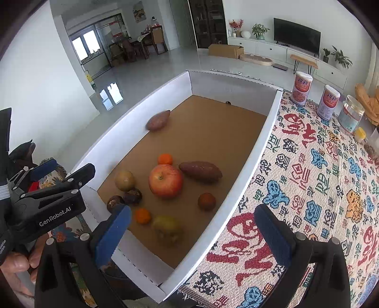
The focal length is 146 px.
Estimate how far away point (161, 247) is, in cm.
22.9
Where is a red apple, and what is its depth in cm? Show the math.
Position in the image: (165, 180)
Opposite edges: (148, 176), (182, 186)
Apparent span = √((182 - 148)² + (186 - 176)²) = 35 px
Physical span ≈ 6.3 cm
Distance = focal length × physical span / apparent span = 146 × 6.3 / 35 = 26.3 cm
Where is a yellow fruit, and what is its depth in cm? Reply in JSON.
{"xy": [167, 227], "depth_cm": 21.3}
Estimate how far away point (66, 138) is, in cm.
133.1
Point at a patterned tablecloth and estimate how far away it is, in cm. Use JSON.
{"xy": [308, 178], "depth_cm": 25.2}
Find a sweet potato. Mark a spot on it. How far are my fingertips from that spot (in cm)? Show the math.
Where the fingertips would meet: pixel (192, 203), depth ≈ 12.9 cm
Sweet potato: pixel (200, 171), depth ≈ 26.5 cm
Forward = object depth - fingertip depth = 26.5 - 12.9 = 13.6 cm
Right of the fingertips ≈ 1.5 cm
Down from the fingertips ≈ -2.2 cm
Distance = √(forward² + right² + down²) = √(13.6² + 1.5² + (-2.2)²) = 13.9 cm
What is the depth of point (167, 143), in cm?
36.6
